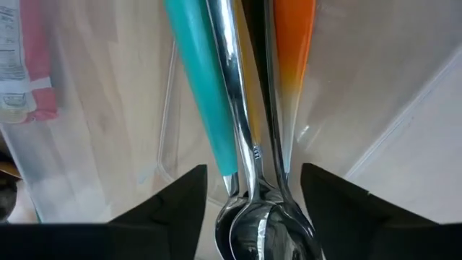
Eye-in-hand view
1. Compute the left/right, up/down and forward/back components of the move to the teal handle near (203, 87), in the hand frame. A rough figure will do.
2cm to the left, 4cm up, 1cm back
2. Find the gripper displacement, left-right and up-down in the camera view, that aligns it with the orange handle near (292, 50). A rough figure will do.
1cm to the right, 5cm up
